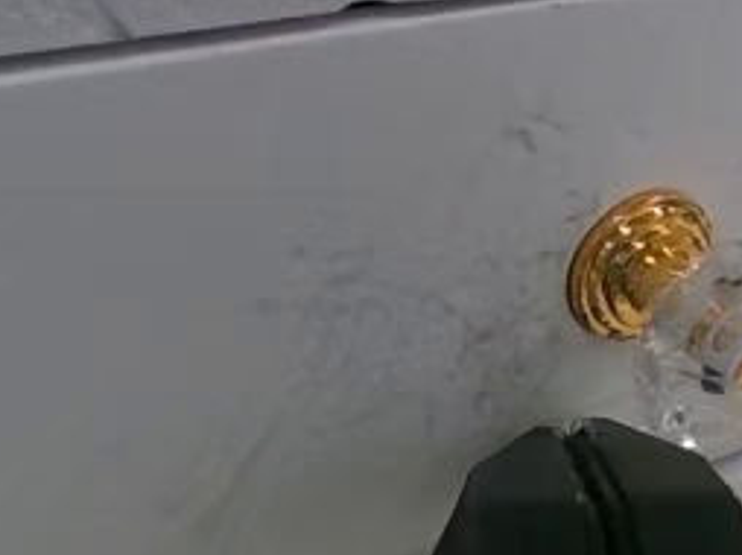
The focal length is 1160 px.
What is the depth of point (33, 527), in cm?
7.8
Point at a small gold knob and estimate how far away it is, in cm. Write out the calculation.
Location: (647, 243)
Edges: (582, 322), (684, 197)
Size in the image = sqrt((684 - 582)^2 + (322 - 197)^2) = 161 px
Physical size: about 1.3 cm
Depth = focal length * physical size / size in the image = 1160 * 1.3 / 161 = 9.4 cm
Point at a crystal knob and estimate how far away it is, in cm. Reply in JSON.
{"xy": [731, 322], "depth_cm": 9.1}
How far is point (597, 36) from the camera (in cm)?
8.0
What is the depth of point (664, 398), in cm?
9.4
